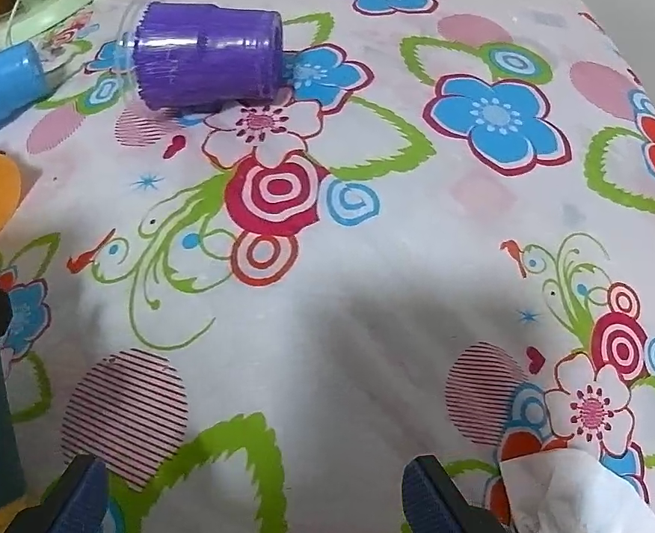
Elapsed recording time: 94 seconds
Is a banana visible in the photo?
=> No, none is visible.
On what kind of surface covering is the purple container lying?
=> On a floral-patterned cloth
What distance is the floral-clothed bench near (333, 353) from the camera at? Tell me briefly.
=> About 16.8 centimeters.
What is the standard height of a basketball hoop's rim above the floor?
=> 10 feet (about 3.05 metres)
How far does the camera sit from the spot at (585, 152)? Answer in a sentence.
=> I'd say 21.6 centimeters.
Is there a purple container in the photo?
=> Yes, there is a purple container in the photo.
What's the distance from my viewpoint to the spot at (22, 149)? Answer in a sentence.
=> That's 27.6 centimeters.
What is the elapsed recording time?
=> The elapsed recording time is 94 seconds.
